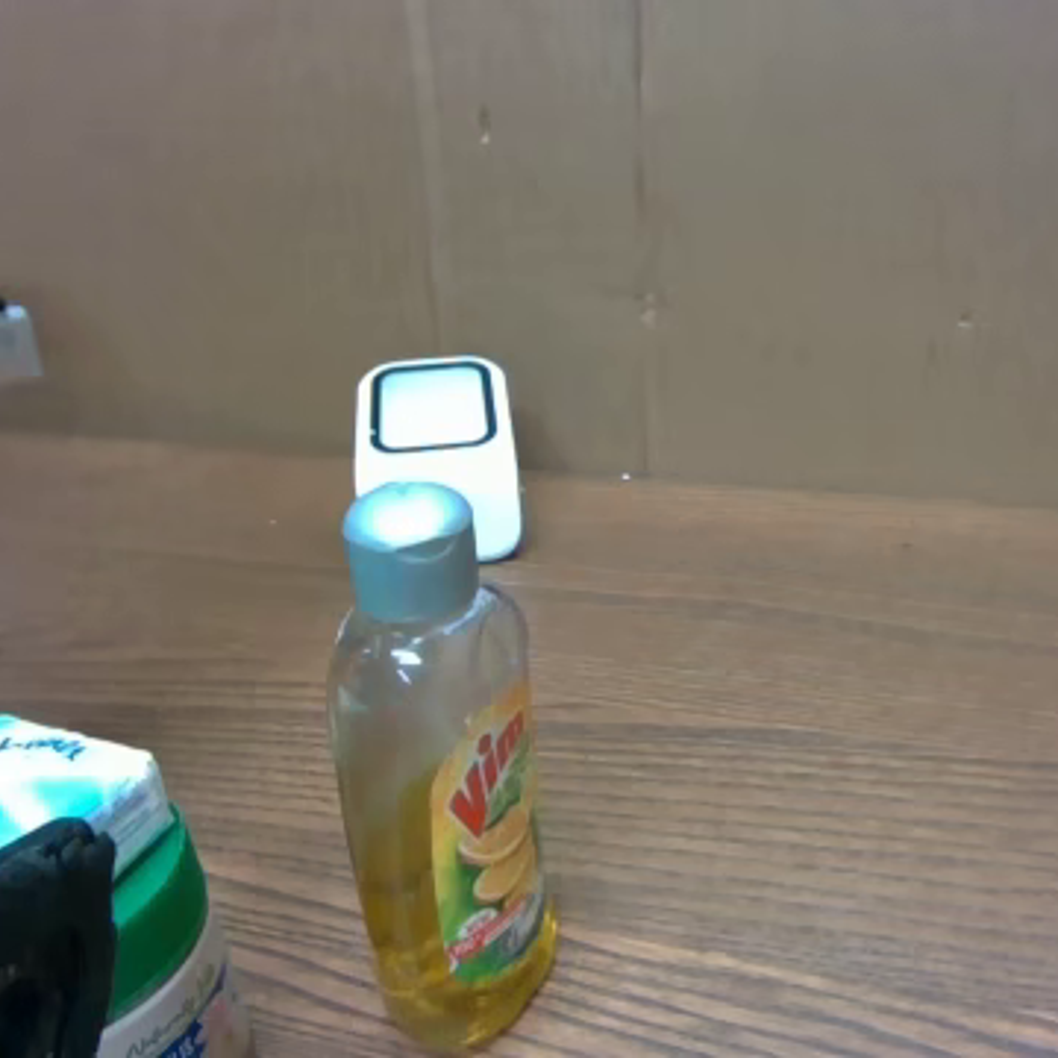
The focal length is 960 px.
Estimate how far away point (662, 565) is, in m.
0.543
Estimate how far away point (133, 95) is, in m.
0.641
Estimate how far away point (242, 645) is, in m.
0.478
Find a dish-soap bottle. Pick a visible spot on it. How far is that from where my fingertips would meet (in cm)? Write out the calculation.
Where the fingertips would meet: pixel (621, 875), depth: about 9.5 cm
Dish-soap bottle: pixel (433, 721), depth: about 23.4 cm
Ahead = object depth - fingertip depth = 23.4 - 9.5 = 13.9 cm
Right of the fingertips: about -4.6 cm
Down from the fingertips: about 1.3 cm
Distance = sqrt(ahead^2 + right^2 + down^2) = sqrt(13.9^2 + (-4.6)^2 + 1.3^2) = 14.7 cm
